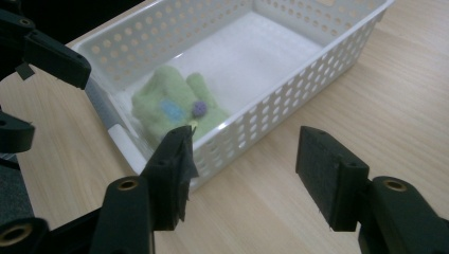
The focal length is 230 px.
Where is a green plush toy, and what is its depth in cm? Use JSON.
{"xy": [174, 102], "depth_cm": 23.0}
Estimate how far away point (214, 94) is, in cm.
29.7
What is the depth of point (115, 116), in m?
0.200
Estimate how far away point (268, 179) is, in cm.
22.8
